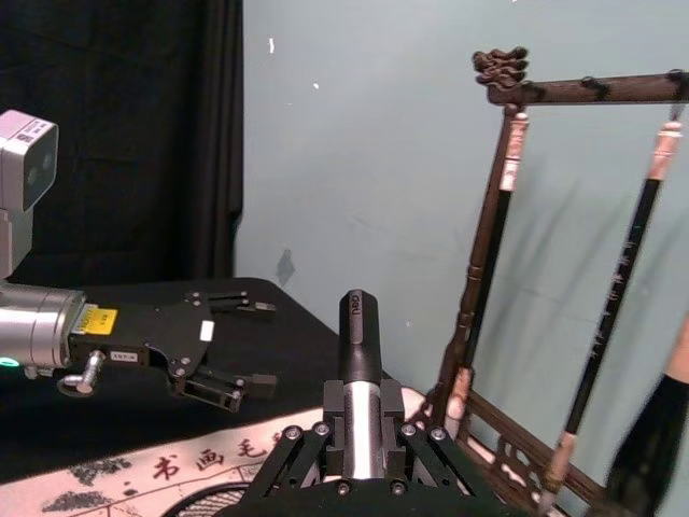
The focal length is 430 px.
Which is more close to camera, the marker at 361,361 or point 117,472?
marker at 361,361
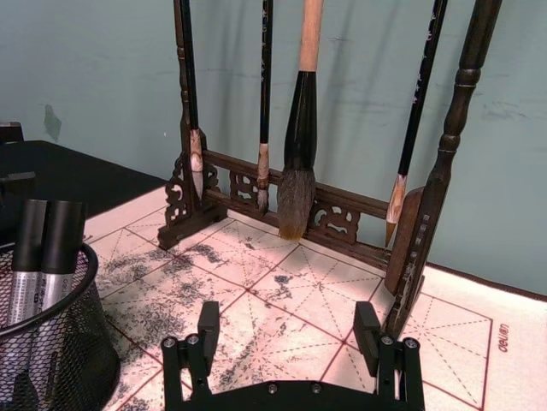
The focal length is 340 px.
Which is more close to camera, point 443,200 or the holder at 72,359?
holder at 72,359
